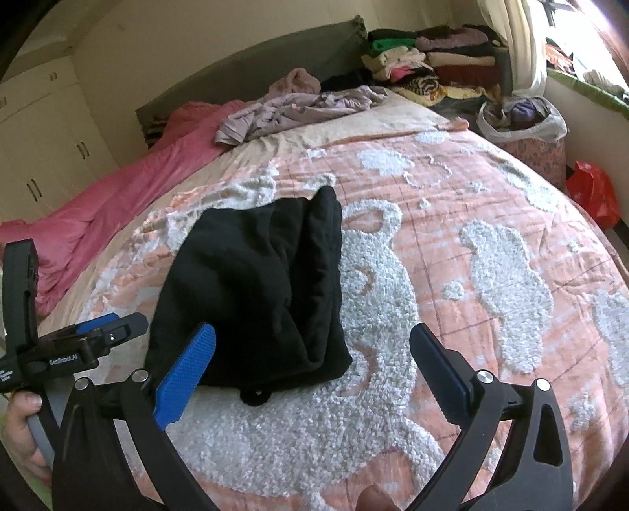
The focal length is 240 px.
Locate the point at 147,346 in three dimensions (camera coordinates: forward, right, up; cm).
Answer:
(24.5, -21.5, -11.4)

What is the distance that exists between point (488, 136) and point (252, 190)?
4.078 feet

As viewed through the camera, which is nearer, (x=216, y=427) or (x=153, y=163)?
(x=216, y=427)

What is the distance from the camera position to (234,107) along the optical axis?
52.28 inches

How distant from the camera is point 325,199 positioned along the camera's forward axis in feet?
0.868

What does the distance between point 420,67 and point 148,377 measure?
5.543 feet

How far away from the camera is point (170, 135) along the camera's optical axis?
138.4 centimetres

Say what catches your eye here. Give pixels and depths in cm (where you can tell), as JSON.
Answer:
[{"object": "pink blanket", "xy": [118, 197], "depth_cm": 73.2}, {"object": "white bag", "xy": [523, 118]}, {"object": "red bag", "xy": [594, 193]}]

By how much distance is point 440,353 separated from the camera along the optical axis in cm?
7.9

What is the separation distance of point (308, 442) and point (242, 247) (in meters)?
0.182

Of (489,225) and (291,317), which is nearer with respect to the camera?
(291,317)

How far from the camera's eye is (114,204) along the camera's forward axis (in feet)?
2.352

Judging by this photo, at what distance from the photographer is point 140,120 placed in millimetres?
1572

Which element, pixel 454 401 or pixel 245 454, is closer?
pixel 454 401

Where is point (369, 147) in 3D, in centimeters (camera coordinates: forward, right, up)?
(48.3, 12.4, 24.4)

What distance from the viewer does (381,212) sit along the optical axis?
0.298 metres

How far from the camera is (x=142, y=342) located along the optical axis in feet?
0.821

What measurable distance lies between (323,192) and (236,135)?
2.600ft
